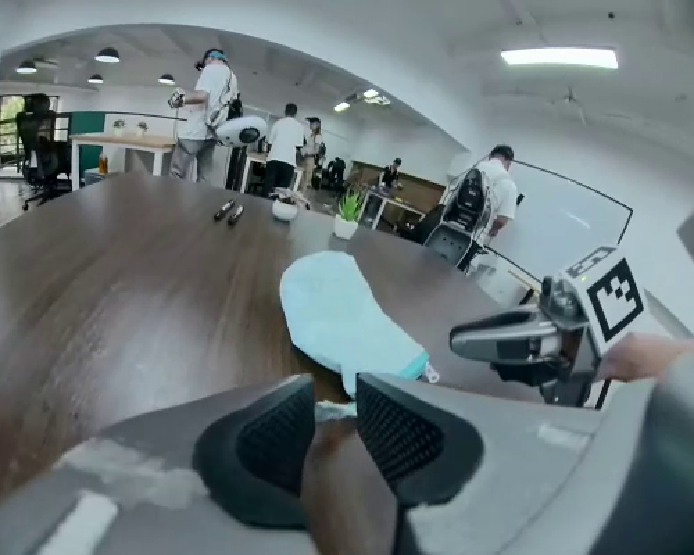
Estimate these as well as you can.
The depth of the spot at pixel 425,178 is 3.6 m.
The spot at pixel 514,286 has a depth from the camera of 2.4 m.
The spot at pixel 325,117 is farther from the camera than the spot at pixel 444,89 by 2.2 m.
